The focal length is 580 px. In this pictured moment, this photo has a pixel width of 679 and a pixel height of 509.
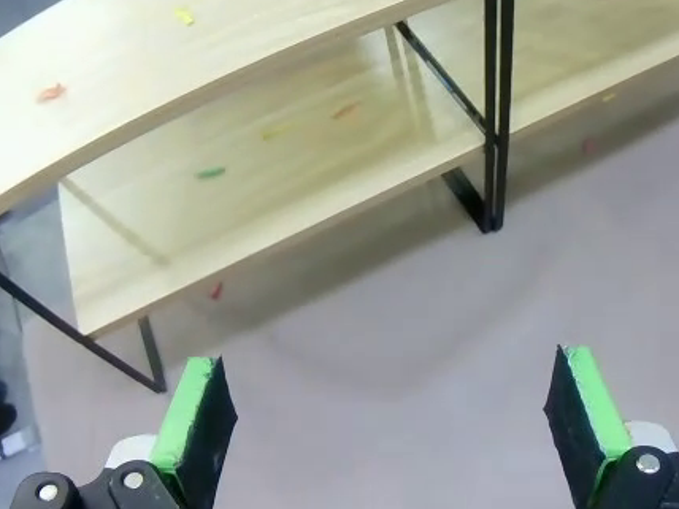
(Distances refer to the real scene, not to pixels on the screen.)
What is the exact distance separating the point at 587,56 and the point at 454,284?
274 mm

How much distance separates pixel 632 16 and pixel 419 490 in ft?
1.745

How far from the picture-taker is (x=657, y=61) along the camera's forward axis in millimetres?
487

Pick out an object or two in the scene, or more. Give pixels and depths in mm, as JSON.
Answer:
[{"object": "shelves", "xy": [265, 0], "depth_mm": 353}]

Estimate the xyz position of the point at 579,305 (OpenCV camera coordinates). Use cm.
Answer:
(24.8, 5.5, 56.0)

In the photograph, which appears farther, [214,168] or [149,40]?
[214,168]

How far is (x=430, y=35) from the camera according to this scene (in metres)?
0.564

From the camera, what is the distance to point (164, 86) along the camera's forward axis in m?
0.331

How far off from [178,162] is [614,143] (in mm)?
505

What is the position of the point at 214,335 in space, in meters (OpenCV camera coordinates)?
(-0.139, 0.091, 0.628)

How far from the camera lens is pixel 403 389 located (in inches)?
22.04

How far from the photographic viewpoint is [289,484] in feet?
1.763

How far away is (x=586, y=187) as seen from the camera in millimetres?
619

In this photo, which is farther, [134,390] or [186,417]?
[134,390]

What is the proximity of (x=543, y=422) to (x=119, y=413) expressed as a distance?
451 mm

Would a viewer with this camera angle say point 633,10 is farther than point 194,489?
Yes

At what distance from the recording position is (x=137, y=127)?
0.328 meters

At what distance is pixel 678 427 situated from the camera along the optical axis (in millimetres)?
480
